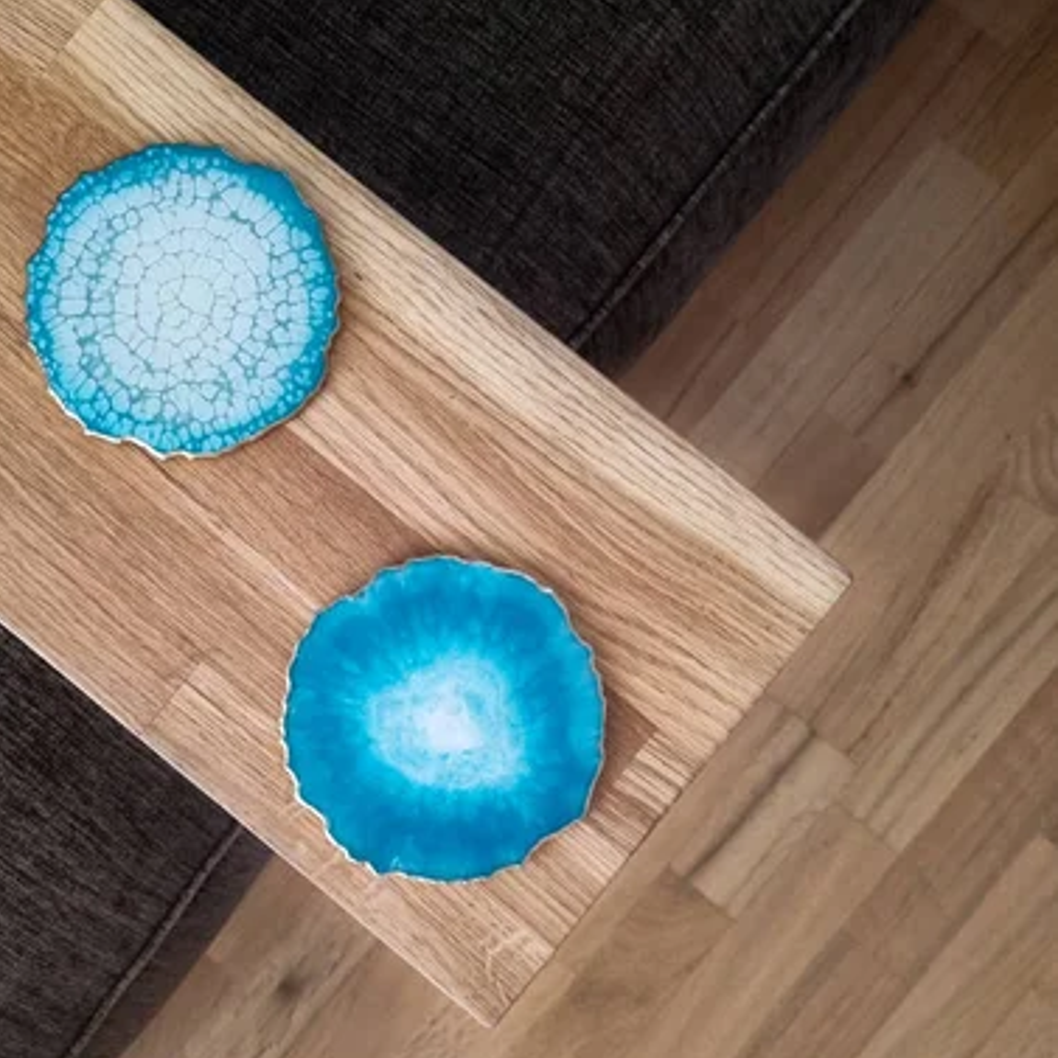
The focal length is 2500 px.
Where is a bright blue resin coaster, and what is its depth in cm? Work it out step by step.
Position in the image: (444, 719)
Edges: (340, 846), (551, 593)
Apparent size = √((551 − 340)² + (846 − 593)²) = 329 px
Real size ≈ 10.0 cm
Distance from the camera = focal length × real size / apparent size = 2500 × 10.0 / 329 = 76.0 cm
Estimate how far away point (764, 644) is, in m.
0.77
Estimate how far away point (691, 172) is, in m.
0.92
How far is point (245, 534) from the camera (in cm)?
78.0
